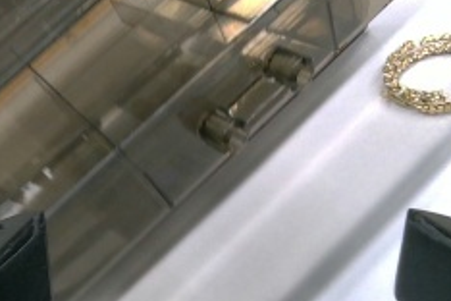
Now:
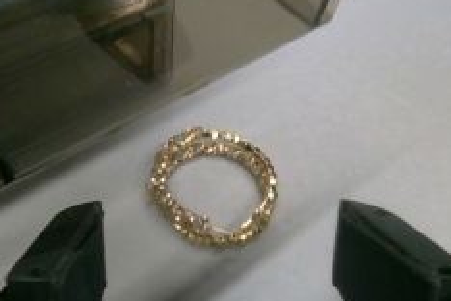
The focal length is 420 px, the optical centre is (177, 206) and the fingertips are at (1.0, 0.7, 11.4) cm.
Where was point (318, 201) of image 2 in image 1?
out of view
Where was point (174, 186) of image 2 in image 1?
[406, 82]
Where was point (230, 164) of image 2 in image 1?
[446, 57]
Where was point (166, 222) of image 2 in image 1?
[408, 108]
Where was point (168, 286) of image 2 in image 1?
[427, 144]
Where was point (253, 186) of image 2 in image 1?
out of view
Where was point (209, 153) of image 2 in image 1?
[424, 56]
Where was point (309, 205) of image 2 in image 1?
out of view
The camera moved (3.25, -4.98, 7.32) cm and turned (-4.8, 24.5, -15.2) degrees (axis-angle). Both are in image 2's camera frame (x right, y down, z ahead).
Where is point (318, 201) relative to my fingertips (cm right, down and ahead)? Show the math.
In image 1: out of view, so can't triangulate
Estimated depth ≈ 15.3 cm
Right of the camera = (x - centre x) * depth / focal length = (318 - 177) * 15.3 / 420 = 5.1 cm
Down from the camera = (y - centre y) * depth / focal length = (201 - 206) * 15.3 / 420 = -0.2 cm
From the fingertips = (right, down, depth) - fingertips = (5.1, -0.2, 15.3) - (1.0, 0.7, 11.4) = (4.1, -0.9, 3.9) cm
Would the fingertips close on that exact spot? no
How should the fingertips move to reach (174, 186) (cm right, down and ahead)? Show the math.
In image 1: (406, 82)
Lens distortion: small
With the camera's turn undone = (406, 82) rotated by (4.8, -24.5, 15.2) degrees = (236, 98)
Shift in y = 98 - 186 = -88 px
Pixels from centre = 98 - 206 = -108 px
Depth = (focal length * move down - pixels from centre * move ahead) / shift = (420 * (-4.98) - (-108) * 7.32) / (-88) = (-2091.6 - (-790.56)) / (-88) = -1301.04 / (-88) = 14.8 cm
Right of the camera = (x - centre x) * depth / focal length = (174 - 177) * 14.8 / 420 = -0.1 cm
Down from the camera = (y - centre y) * depth / focal length = (186 - 206) * 14.8 / 420 = -0.7 cm
From the fingertips = (right, down, depth) - fingertips = (-0.1, -0.7, 14.8) - (1.0, 0.7, 11.4) = (-1.1, -1.4, 3.4) cm
Would the fingertips close on that exact spot? no
